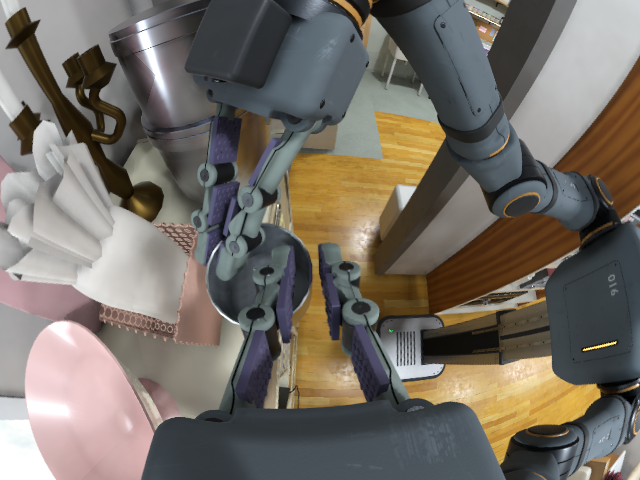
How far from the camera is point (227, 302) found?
0.579 feet

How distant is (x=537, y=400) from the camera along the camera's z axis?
4.067 feet

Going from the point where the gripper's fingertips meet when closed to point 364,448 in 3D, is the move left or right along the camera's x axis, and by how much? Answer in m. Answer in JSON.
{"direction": "right", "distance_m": 0.016}

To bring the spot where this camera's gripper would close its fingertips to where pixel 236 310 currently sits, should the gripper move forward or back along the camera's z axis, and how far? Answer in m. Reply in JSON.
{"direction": "forward", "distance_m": 0.049}

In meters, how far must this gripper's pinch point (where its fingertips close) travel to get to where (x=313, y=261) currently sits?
1.619

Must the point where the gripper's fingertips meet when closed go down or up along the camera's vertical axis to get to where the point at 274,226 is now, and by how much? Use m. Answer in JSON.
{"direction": "up", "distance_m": 0.029}

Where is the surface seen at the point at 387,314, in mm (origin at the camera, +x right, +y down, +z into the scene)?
(474, 523, 1608)

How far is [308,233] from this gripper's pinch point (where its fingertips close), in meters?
1.711

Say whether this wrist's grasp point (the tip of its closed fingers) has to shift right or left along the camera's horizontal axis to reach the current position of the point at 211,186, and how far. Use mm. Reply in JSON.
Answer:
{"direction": "left", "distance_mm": 57}

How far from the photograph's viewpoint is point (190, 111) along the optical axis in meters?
0.204

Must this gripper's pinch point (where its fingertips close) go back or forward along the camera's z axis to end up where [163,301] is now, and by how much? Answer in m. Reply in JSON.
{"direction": "forward", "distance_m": 0.036}

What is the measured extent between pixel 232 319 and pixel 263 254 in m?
0.081

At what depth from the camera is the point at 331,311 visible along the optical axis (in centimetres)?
9.9

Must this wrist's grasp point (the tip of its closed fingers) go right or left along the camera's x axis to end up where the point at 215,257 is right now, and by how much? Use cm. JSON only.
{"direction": "left", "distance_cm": 6.5}

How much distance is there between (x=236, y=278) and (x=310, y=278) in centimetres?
8.2

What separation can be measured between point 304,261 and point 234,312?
7.2 cm

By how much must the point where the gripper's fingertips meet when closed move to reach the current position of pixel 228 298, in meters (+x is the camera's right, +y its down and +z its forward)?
(-0.067, 0.027, 0.046)

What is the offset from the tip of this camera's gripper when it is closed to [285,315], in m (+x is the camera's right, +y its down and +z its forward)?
(-0.007, 0.011, -0.041)

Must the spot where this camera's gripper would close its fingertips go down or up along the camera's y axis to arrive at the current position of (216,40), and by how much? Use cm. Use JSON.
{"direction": "up", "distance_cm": 9.3}

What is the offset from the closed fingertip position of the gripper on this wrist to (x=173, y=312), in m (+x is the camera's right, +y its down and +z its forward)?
(-0.132, 0.049, 0.057)
